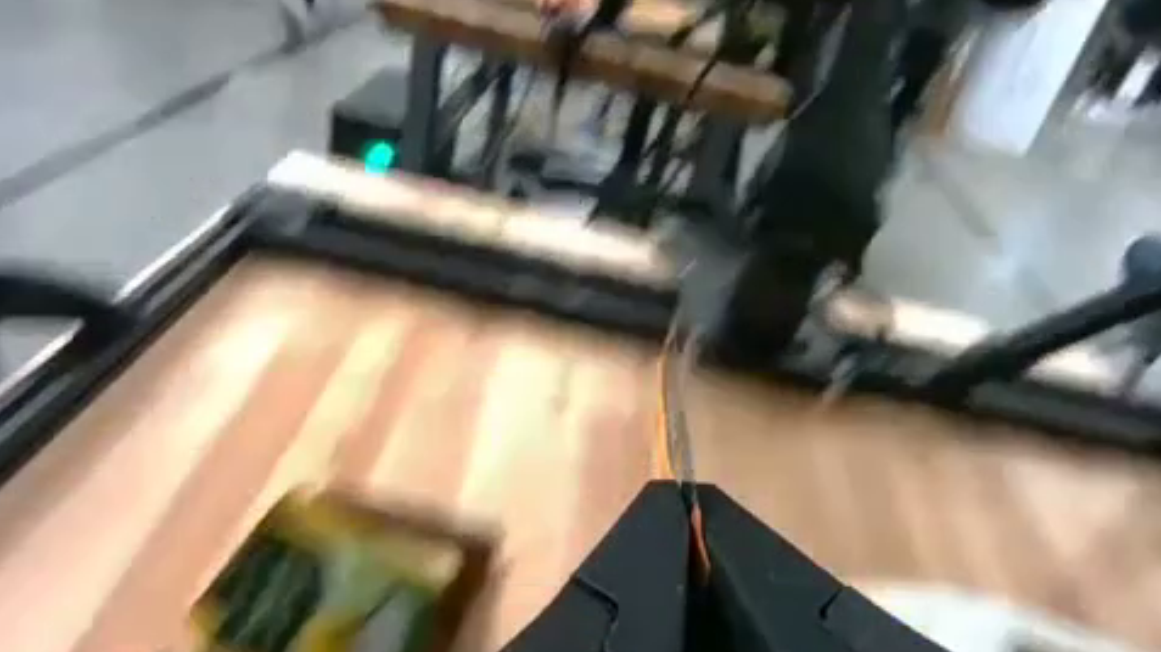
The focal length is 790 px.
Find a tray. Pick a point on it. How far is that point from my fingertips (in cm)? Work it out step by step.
Where the fingertips would meet: at (697, 526), depth ≈ 11.0 cm
Tray: at (339, 587), depth ≈ 26.5 cm
Forward = object depth - fingertip depth = 26.5 - 11.0 = 15.5 cm
Right of the fingertips ≈ -10.6 cm
Down from the fingertips ≈ 4.8 cm
Straight-line distance = √(forward² + right² + down²) = √(15.5² + (-10.6)² + 4.8²) = 19.4 cm
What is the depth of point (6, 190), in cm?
217.3
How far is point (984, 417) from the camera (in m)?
0.594
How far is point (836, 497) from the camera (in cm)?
47.0
